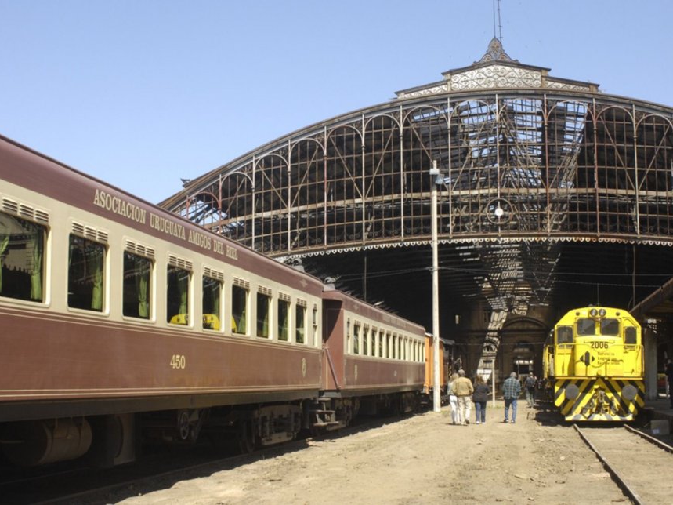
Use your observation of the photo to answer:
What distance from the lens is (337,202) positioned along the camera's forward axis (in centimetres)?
4553

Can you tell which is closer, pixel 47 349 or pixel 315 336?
pixel 47 349

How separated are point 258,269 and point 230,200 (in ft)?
115

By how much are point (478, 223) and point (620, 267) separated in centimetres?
1277

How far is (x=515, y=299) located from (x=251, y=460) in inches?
2149

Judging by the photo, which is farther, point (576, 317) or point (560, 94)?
point (560, 94)

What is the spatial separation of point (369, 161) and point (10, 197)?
38.7 m

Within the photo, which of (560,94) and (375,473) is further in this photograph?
(560,94)

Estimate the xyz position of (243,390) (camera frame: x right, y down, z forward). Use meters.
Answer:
(-1.36, 2.00, 13.36)

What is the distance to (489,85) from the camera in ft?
155

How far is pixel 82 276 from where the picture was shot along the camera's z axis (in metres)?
9.16

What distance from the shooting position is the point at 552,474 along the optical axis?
526 inches

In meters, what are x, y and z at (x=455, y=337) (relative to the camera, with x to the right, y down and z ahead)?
(9.37, 6.69, 72.11)

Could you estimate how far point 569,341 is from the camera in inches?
955

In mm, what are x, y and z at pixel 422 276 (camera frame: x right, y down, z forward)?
(5173, 1434, 54989)

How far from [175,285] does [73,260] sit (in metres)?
2.39

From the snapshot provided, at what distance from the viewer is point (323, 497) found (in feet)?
34.8

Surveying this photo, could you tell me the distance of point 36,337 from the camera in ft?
26.7

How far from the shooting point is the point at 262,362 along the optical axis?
1432 centimetres

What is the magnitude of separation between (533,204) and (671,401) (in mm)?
19677

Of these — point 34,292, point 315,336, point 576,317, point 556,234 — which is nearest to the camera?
point 34,292

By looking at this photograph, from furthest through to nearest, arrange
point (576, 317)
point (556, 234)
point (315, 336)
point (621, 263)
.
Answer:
point (621, 263)
point (556, 234)
point (576, 317)
point (315, 336)

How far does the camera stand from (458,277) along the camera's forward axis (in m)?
56.0
